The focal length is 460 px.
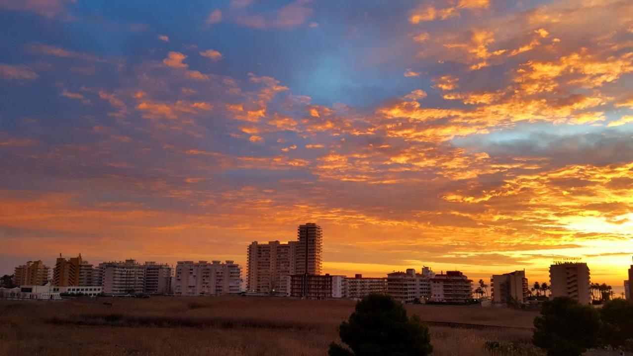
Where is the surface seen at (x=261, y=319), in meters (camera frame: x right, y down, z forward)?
(-5.83, 15.11, 49.16)

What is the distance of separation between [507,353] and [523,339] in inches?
402

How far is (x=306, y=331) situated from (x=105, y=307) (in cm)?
3418

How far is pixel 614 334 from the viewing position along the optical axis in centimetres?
2633

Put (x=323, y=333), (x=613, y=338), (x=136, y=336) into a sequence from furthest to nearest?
(x=323, y=333) > (x=136, y=336) > (x=613, y=338)

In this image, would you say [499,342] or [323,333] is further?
[323,333]

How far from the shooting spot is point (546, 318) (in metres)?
23.1

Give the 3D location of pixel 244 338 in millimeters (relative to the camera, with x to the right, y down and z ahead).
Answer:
(-5452, 12198, 34938)

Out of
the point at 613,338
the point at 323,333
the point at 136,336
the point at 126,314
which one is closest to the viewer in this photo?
the point at 613,338

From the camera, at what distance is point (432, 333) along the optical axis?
125 feet

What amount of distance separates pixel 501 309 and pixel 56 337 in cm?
6749

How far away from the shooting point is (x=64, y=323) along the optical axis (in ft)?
157

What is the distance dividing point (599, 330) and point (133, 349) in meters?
26.0

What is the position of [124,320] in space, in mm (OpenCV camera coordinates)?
(-21457, 15975, 51625)

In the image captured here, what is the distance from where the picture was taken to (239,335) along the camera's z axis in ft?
122

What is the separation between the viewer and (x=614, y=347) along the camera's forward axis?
26406 mm

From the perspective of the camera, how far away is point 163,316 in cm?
5225

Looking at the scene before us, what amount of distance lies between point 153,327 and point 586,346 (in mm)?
37524

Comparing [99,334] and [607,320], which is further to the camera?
[99,334]

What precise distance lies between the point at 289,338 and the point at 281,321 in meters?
13.9

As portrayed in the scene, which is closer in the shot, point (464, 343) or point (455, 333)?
point (464, 343)

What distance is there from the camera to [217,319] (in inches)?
1951

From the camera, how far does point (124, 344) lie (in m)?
30.9
